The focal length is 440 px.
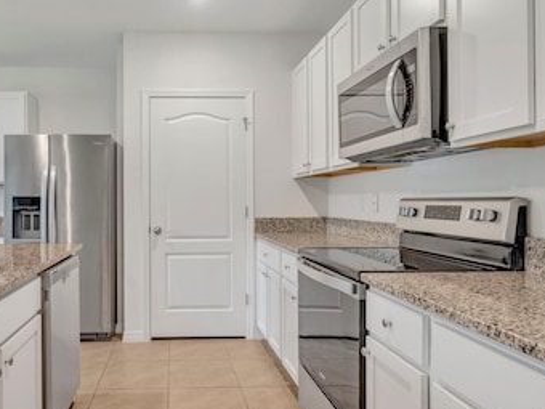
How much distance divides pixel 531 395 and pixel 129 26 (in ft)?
10.7

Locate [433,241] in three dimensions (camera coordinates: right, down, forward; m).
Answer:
(0.68, 0.16, 2.14)

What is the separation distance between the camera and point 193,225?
3.45 metres

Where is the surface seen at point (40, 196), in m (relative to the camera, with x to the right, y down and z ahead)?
(-1.89, -0.06, 3.25)

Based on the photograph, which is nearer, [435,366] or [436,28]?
[435,366]

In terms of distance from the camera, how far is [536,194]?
174 centimetres

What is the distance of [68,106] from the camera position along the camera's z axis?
164 inches

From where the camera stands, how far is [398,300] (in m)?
1.43

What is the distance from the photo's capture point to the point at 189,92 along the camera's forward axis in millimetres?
3411

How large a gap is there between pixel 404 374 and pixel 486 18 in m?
1.10

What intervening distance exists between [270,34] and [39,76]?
239 cm

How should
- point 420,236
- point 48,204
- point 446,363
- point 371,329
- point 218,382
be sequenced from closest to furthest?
point 446,363 < point 371,329 < point 420,236 < point 218,382 < point 48,204

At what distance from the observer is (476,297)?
1.27m

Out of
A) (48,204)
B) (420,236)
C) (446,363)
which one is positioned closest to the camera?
(446,363)

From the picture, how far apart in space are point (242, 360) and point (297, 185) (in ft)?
4.66

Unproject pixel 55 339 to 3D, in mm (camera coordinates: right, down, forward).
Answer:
(-968, 601, 1799)

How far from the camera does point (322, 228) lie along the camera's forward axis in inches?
145

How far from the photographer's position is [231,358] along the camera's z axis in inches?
123

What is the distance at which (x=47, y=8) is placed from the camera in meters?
2.82

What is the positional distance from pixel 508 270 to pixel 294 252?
1.00 m

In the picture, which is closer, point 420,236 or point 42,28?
point 420,236

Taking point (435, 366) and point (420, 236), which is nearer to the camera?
point (435, 366)

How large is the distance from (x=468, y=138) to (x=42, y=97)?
3.98 m
